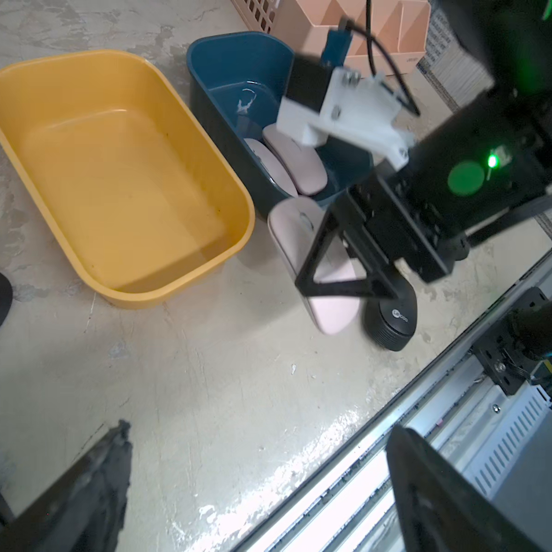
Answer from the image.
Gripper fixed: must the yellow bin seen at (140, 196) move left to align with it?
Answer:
no
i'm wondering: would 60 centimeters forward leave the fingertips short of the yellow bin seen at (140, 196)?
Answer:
no
